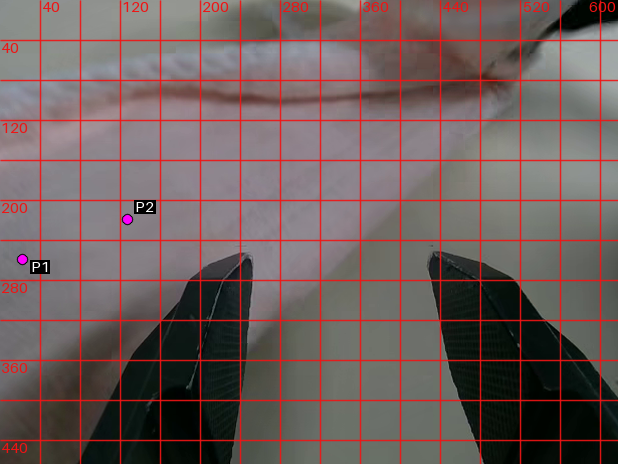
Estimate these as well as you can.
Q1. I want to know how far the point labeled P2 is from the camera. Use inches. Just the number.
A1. 5.0

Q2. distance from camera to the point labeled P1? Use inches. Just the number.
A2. 4.2

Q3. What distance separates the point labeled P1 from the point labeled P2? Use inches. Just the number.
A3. 1.2

